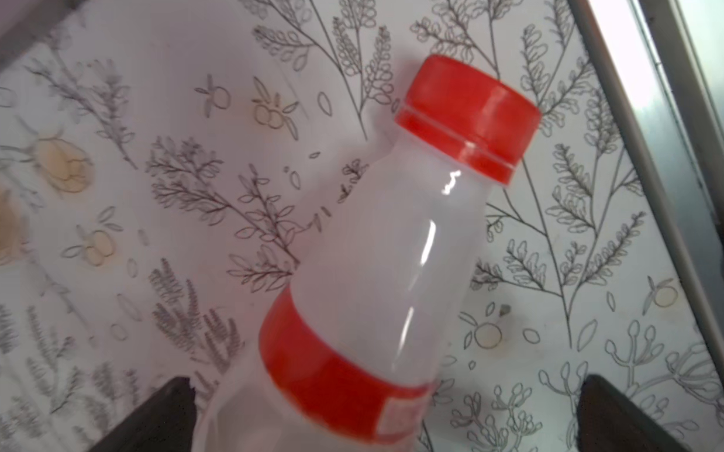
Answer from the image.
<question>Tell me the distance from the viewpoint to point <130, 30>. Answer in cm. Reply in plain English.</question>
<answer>Estimated at 11.2 cm.</answer>
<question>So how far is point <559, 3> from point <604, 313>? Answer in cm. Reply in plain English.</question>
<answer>Approximately 8.8 cm.</answer>
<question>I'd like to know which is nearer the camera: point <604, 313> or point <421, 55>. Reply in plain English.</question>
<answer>The closer one is point <421, 55>.</answer>
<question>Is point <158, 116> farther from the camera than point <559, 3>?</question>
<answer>Yes</answer>
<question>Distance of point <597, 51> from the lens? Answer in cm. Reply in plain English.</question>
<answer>Point <597, 51> sits about 9.6 cm away.</answer>
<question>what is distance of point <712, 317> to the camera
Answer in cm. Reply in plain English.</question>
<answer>It's about 11.8 cm away.</answer>
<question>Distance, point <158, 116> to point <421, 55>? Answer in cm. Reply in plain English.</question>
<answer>About 8.1 cm, straight-line.</answer>
